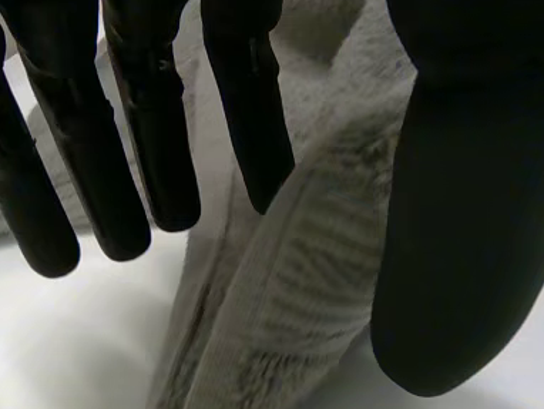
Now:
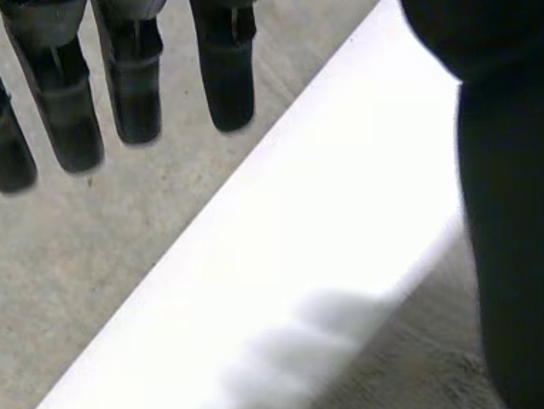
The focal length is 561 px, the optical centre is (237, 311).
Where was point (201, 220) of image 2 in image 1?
out of view
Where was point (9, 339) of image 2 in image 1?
out of view
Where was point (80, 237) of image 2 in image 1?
out of view
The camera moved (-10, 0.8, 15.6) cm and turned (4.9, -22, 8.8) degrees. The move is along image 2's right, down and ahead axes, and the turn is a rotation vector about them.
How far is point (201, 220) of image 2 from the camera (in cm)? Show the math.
Same point in image 1: out of view, so can't triangulate
Depth ≈ 54.4 cm
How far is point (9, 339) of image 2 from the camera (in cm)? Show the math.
Same point in image 1: out of view, so can't triangulate
Depth ≈ 52.8 cm
